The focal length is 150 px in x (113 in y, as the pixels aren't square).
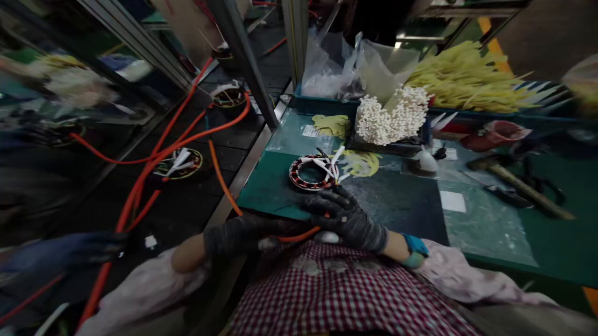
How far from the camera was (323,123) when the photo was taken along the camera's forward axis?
482 mm

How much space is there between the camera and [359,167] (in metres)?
0.414

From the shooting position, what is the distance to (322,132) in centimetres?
48.3

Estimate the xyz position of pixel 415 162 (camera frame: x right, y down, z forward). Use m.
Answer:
(0.317, -0.021, 0.392)

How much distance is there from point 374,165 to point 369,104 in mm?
206

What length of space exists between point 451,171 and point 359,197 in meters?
0.271

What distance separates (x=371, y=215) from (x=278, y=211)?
0.764 feet

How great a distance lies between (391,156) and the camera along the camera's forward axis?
0.427m

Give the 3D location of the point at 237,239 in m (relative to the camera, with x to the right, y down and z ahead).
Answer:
(-0.105, 0.165, 0.256)

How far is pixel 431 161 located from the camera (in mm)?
361

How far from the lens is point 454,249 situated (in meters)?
0.259

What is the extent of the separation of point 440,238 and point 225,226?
18.31 inches

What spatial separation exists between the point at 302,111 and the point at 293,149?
19.3cm

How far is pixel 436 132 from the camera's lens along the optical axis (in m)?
0.423

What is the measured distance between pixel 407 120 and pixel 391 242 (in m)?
0.324

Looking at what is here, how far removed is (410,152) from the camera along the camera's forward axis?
1.320 ft

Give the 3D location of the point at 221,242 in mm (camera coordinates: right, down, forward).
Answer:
(-127, 167, 248)

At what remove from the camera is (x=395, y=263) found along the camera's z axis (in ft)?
0.840
